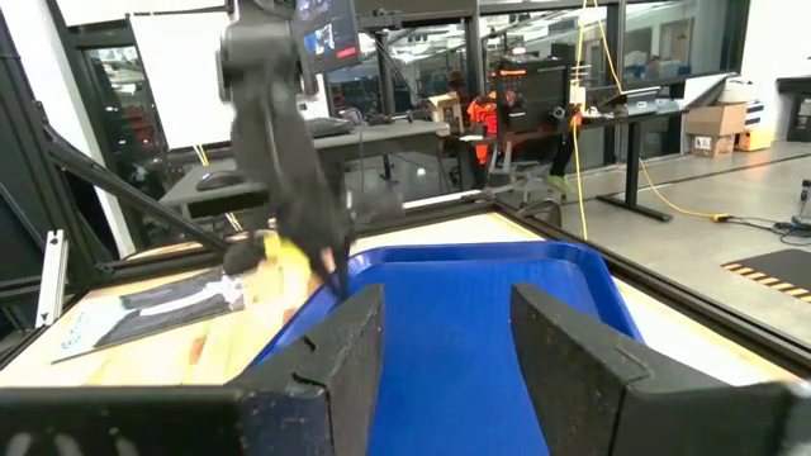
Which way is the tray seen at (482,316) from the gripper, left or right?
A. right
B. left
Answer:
A
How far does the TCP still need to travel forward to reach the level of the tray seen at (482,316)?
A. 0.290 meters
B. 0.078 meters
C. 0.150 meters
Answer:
A
